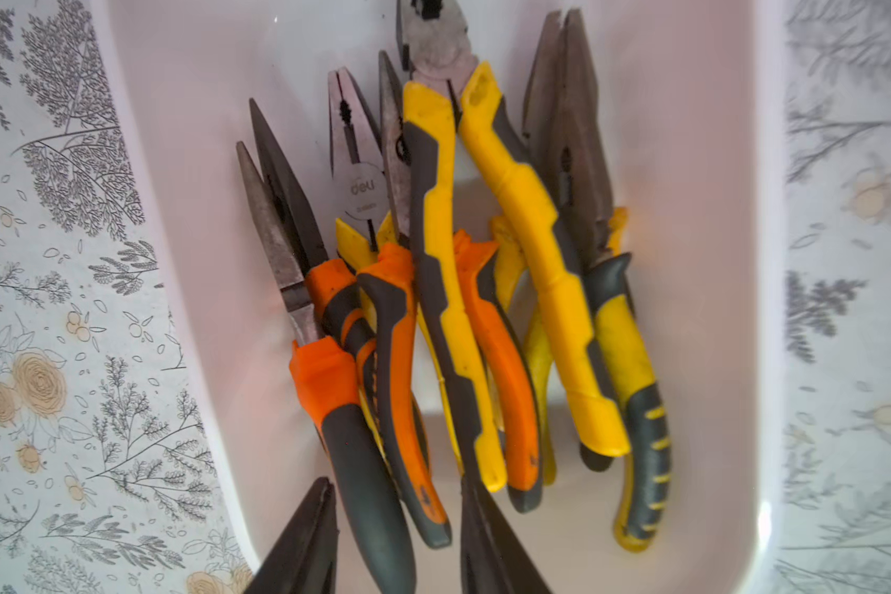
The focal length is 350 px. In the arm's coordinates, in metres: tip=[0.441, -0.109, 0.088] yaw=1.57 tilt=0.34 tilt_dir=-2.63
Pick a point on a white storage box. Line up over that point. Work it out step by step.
White storage box: pixel (211, 34)
Going straight down, the gripper lands at: (415, 456)
Offset right in the image ≈ -0.076 m
Offset up in the image ≈ 0.128 m
Image right, in the arm's axes = (cos(yaw), sin(yaw)) = (cos(1.57), sin(1.57)) = (0.001, 1.000)
Image up, in the arm's axes = (-sin(yaw), cos(yaw)) = (-1.000, 0.001)
Move = offset right × image right + offset up × image up = -0.076 × (0.001, 1.000) + 0.128 × (-1.000, 0.001) = (-0.128, -0.076) m
New position = tip + move = (0.441, -0.109) + (-0.128, -0.076) = (0.313, -0.185) m
Distance to move = √((-0.128)² + (-0.076)²) = 0.149 m
Lined up already (within 0.02 m)? 0.149 ≥ 0.02, so no
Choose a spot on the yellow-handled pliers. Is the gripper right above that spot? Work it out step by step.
Yellow-handled pliers: pixel (453, 96)
Going straight down, the gripper lands at: (415, 456)
Offset right in the image ≈ 0.008 m
Offset up in the image ≈ 0.105 m
Image right, in the arm's axes = (cos(yaw), sin(yaw)) = (cos(1.57), sin(1.57)) = (0.001, 1.000)
Image up, in the arm's axes = (-sin(yaw), cos(yaw)) = (-1.000, 0.001)
Move = offset right × image right + offset up × image up = 0.008 × (0.001, 1.000) + 0.105 × (-1.000, 0.001) = (-0.105, 0.008) m
New position = tip + move = (0.441, -0.109) + (-0.105, 0.008) = (0.336, -0.101) m
Distance to move = √((-0.105)² + 0.008²) = 0.105 m
Lined up (within 0.02 m)? 0.105 ≥ 0.02, so no
